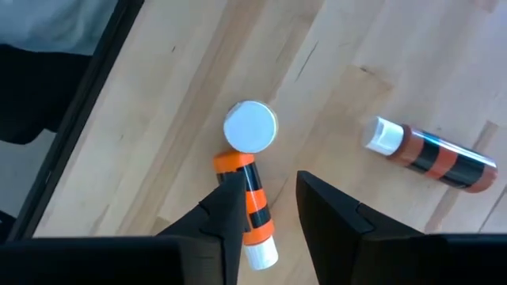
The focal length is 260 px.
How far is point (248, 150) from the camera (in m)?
0.132
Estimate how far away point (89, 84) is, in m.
0.232
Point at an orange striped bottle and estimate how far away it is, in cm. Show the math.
Position in the image: (440, 159)
Endpoints: (422, 172), (437, 136)
Size in the image = sqrt((437 - 422)^2 + (172 - 136)^2) = 39 px
Actual size: about 3.0 cm
Depth = focal length * actual size / size in the image = 260 * 3.0 / 39 = 20.0 cm
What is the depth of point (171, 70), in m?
0.230
